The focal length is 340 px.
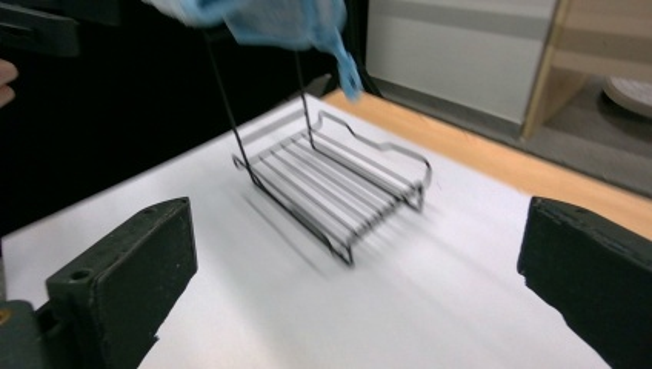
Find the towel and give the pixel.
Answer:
(262, 19)

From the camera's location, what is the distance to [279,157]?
496 millimetres

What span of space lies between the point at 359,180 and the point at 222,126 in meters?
1.199

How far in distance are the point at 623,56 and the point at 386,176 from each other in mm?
1145

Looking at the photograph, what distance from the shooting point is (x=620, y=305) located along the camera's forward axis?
64 millimetres

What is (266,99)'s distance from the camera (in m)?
1.312

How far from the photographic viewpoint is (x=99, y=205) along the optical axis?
46.6 centimetres

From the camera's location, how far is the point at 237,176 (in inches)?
18.74

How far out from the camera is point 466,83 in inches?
58.29

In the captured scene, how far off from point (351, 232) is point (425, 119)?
283mm

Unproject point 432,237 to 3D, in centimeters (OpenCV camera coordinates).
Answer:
(11.2, 5.6, 35.0)

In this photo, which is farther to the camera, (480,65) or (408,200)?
(480,65)

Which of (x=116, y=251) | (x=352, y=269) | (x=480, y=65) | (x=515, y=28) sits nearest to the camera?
(x=116, y=251)

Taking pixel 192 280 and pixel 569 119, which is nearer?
pixel 192 280

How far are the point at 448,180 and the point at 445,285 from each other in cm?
14.8

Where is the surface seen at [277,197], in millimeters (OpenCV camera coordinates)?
(-61, 17, 430)

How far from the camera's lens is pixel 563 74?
4.453 feet

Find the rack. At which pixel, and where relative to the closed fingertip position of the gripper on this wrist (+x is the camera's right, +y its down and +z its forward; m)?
[339, 191], offset (0.008, 0.003, 0.310)

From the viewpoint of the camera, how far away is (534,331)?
26.6 cm
